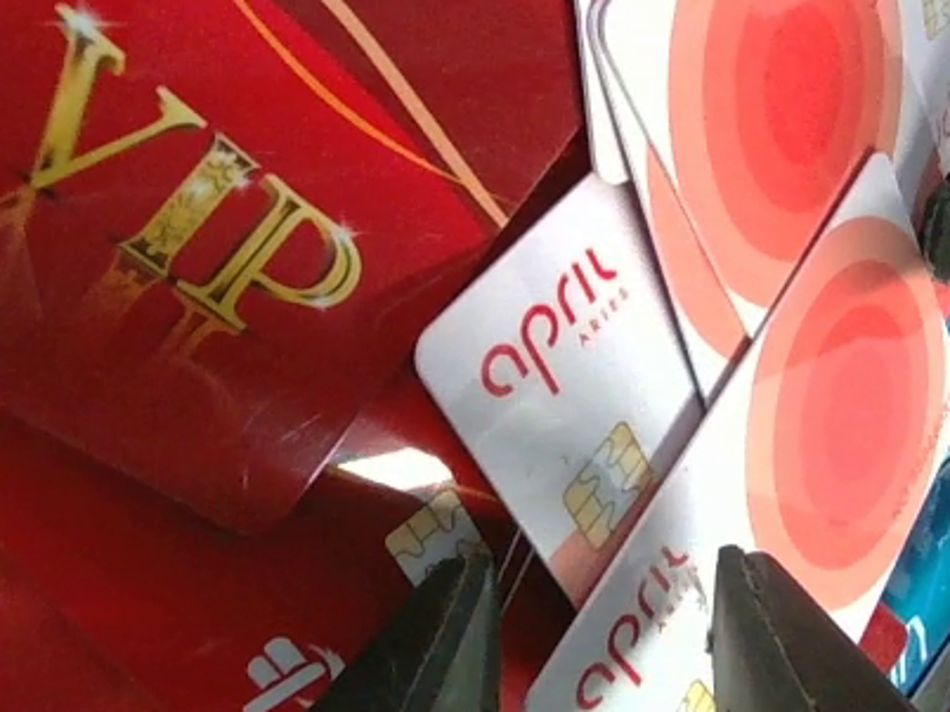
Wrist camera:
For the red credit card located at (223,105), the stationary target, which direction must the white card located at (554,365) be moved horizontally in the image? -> left
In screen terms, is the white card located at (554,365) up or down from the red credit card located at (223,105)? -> down
